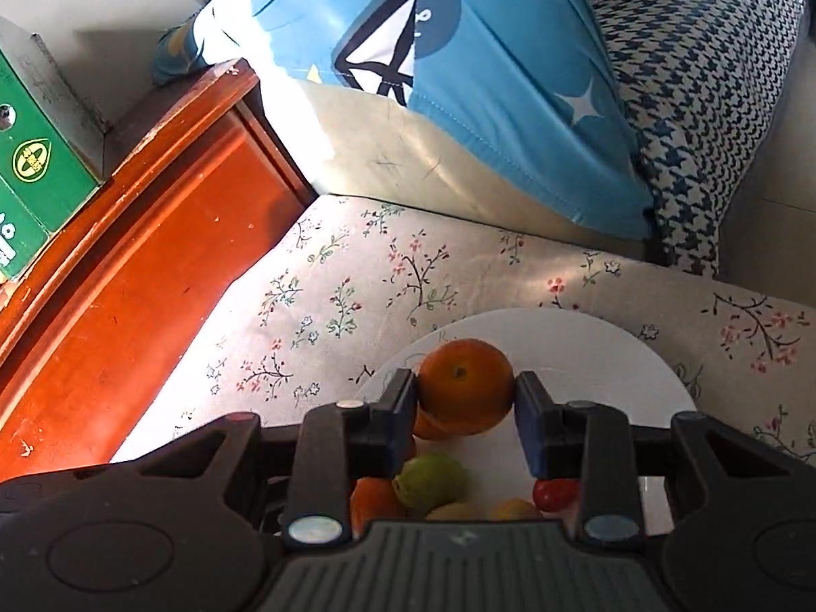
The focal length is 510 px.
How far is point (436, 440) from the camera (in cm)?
25.2
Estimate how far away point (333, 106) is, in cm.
35.6
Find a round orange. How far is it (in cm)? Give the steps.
Pixel: (465, 384)
Endpoints: (463, 436), (465, 338)
Span in the image = √((465 − 463)² + (436 − 338)²) = 98 px
Physical span ≈ 2.9 cm
Depth = focal length × physical span / span in the image = 510 × 2.9 / 98 = 15.1 cm
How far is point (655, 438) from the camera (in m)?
0.09
